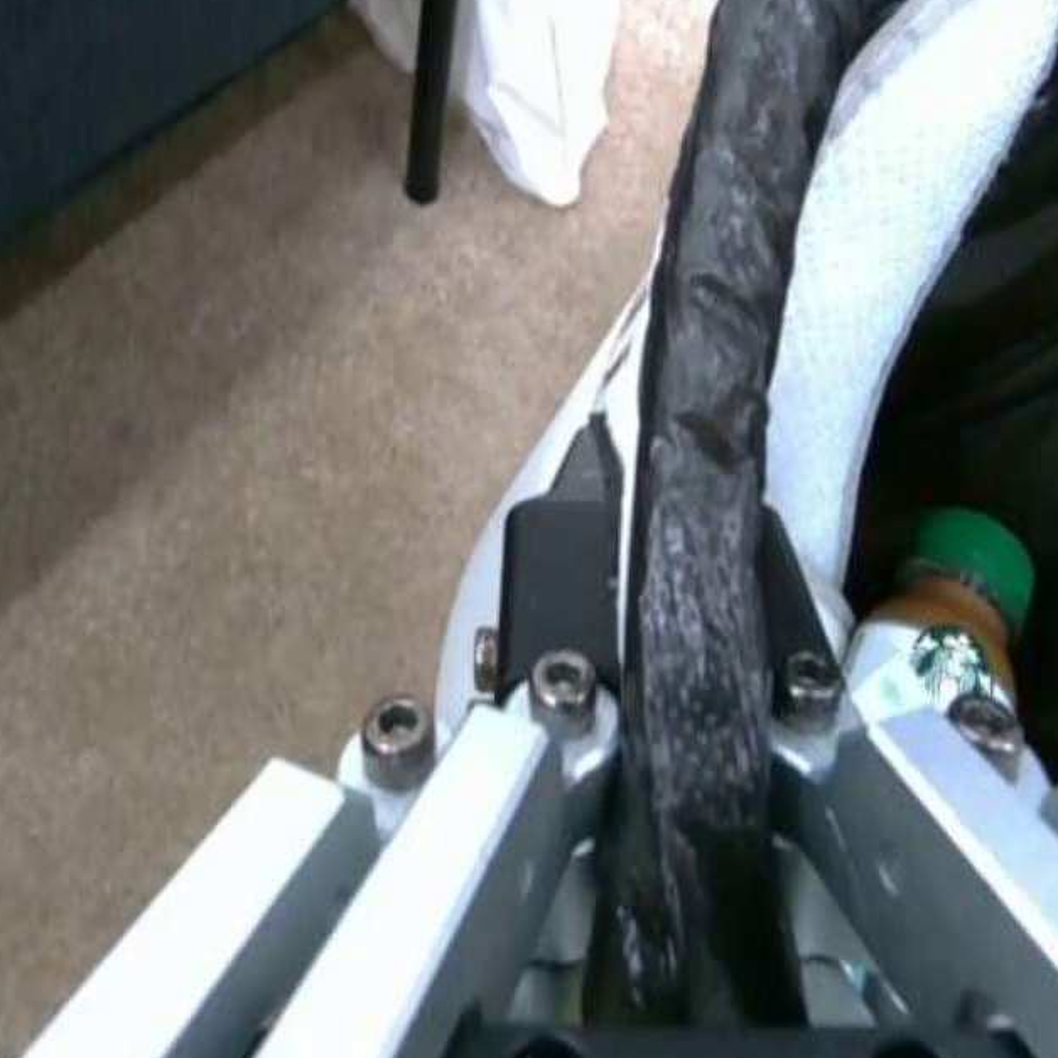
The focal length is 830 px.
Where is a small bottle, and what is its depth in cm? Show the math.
Position in the image: (928, 628)
Endpoints: (874, 609), (1019, 630)
Span in pixels = sqrt((1019 - 874)^2 + (630 - 609)^2) = 147 px
Physical span ≈ 4.6 cm
Distance = focal length * physical span / span in pixels = 830 * 4.6 / 147 = 26.0 cm
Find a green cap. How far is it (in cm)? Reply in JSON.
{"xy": [962, 544], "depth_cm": 26.1}
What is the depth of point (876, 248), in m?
0.145
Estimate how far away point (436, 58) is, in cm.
54.6
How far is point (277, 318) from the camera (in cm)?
54.9
